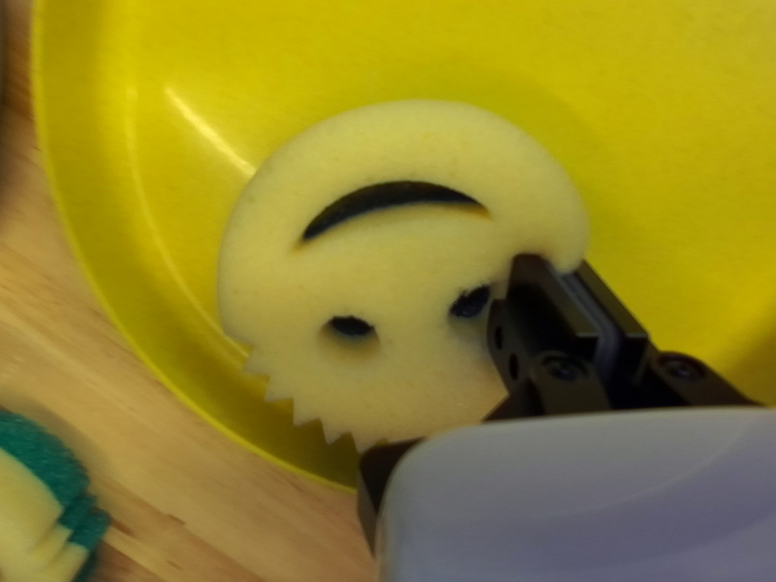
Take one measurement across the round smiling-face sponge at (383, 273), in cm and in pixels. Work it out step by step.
Actual span ≈ 10.4 cm
Opposite edges: (299, 423), (478, 107)
Apparent span = √((478 - 299)² + (423 - 107)²) = 363 px
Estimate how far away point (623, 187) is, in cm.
17.0
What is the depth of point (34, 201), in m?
0.210
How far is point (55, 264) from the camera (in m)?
0.218
